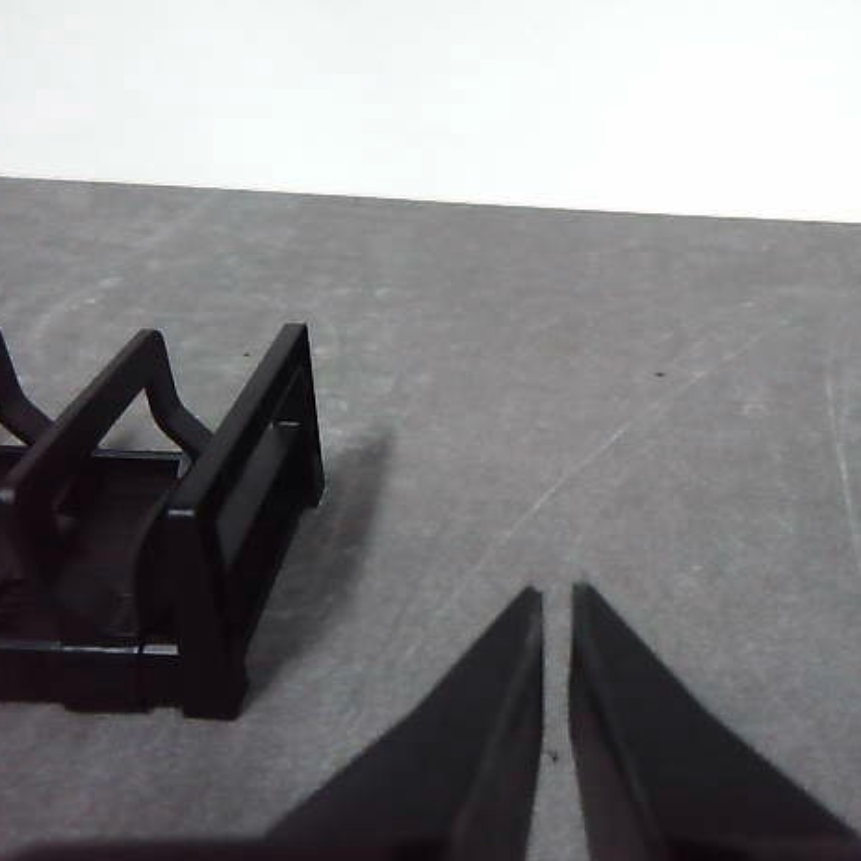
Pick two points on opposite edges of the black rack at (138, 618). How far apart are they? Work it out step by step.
True size ≈ 12.5 cm
Opposite edges: (132, 709), (135, 338)
Apparent size = √((135 − 132)² + (709 − 338)²) = 371 px
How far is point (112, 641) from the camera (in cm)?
24.7
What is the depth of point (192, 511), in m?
0.216
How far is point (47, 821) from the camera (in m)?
0.224
